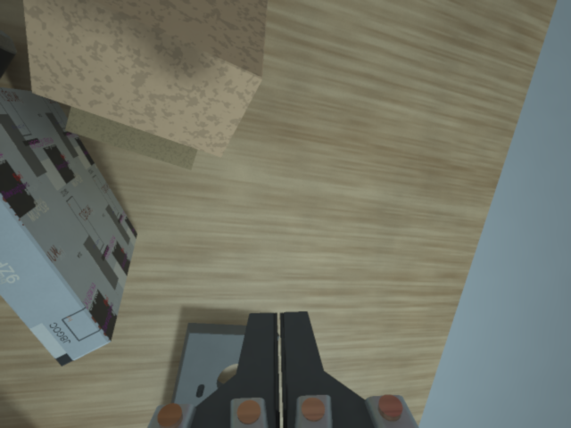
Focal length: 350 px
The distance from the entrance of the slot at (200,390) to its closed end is 5 mm.
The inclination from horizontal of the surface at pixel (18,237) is 0°.
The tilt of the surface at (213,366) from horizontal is 0°.
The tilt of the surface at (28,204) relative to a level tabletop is 90°.
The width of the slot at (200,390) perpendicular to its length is 5 mm.
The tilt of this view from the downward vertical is 24°.
